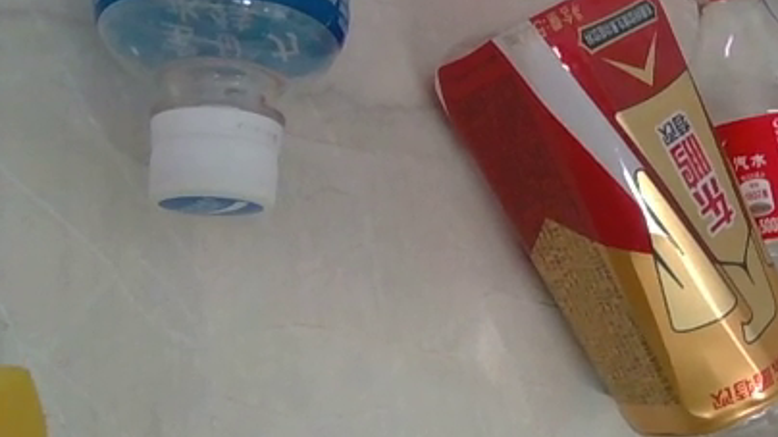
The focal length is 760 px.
Query: If you counted objects on each side of the photo's vertical midline, which side's count, left or right, would leave out the red-and-gold bottle at (636, 214)?
Result: left
Query: Dragging the red-and-gold bottle at (636, 214) to the right in the image: away from the centre or toward the centre?
Result: away from the centre
